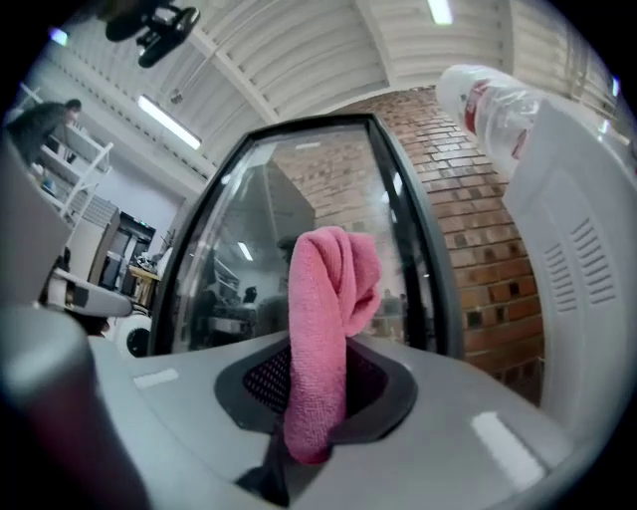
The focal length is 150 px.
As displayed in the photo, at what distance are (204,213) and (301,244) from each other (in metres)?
0.259

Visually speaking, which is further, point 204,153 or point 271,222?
point 204,153

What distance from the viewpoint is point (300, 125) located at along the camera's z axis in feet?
0.992

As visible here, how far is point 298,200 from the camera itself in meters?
0.239

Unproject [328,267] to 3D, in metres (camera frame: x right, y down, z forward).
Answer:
(0.004, 0.008, 0.091)

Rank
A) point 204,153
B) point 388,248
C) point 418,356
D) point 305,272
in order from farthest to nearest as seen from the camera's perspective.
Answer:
point 204,153 > point 388,248 > point 305,272 > point 418,356

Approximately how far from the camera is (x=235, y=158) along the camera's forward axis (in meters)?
0.285

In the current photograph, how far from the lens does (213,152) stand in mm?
1884

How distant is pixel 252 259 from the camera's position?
227 mm

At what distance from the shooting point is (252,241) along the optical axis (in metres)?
0.233

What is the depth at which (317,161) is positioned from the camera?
0.257m

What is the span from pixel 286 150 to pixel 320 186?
15.1cm

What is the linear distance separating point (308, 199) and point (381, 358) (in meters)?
0.230

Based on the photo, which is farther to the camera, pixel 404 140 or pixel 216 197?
pixel 404 140

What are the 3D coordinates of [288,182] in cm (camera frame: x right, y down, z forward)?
(-6.2, -13.2, 25.5)

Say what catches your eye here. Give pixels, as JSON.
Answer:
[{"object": "bottle", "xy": [492, 96]}, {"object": "terry fabric", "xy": [327, 298]}, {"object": "white water dispenser", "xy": [578, 249]}]

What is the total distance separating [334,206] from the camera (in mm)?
221

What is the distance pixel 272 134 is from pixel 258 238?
0.299 m
